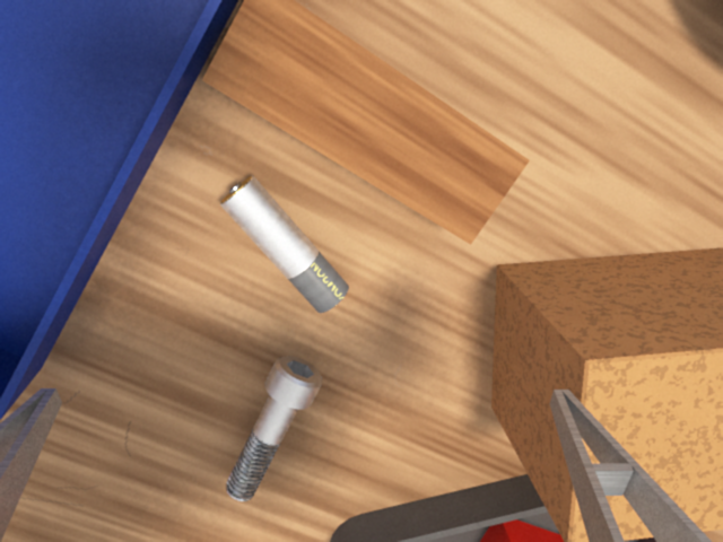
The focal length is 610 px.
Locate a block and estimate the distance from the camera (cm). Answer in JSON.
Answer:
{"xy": [363, 114], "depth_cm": 17.2}

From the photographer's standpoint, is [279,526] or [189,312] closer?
[189,312]

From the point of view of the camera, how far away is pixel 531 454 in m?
0.198

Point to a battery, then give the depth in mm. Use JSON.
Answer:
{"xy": [285, 244], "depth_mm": 196}

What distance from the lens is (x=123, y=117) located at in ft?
0.619

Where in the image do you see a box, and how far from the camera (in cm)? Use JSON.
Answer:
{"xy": [620, 369], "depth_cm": 15.4}

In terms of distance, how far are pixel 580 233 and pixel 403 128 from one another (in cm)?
8.6

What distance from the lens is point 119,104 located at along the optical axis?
18.7 centimetres

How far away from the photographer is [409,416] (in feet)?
0.788

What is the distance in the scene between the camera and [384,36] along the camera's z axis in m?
0.191

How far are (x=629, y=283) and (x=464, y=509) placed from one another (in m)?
0.112

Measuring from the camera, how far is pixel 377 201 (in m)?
0.209

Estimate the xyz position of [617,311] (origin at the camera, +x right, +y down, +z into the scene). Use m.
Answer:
(0.075, 0.012, 0.179)

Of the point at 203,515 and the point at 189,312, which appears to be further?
the point at 203,515

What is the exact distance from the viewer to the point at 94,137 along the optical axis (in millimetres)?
190

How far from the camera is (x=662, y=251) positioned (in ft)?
0.743

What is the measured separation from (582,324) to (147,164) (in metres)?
0.138

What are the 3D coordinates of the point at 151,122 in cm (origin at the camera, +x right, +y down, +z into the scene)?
(-5.5, -3.9, 16.0)

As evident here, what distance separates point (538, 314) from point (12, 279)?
170 mm

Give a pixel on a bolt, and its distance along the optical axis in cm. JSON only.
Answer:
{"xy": [273, 422], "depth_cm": 21.7}

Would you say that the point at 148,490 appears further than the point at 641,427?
Yes
